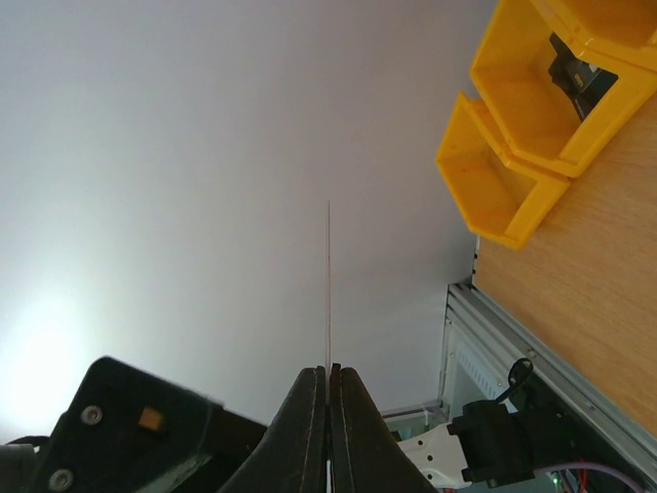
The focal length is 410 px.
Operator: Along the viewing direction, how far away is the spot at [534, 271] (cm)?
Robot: 52.8
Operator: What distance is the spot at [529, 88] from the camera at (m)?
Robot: 0.465
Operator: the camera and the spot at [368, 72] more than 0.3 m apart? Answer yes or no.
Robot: yes
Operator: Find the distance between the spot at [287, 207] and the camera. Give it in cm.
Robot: 64.4
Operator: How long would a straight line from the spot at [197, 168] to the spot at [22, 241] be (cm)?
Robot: 27.7
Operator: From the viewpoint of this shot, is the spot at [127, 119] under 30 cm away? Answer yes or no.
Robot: no
